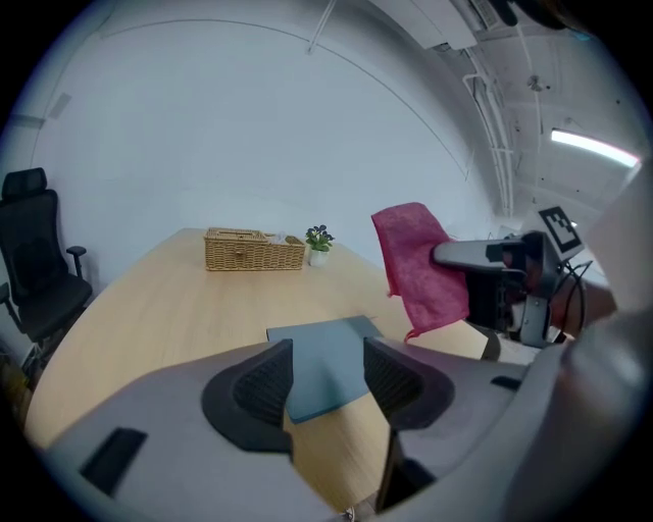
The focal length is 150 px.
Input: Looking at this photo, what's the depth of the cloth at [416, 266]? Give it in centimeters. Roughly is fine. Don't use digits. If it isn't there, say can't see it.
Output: Sixteen centimetres
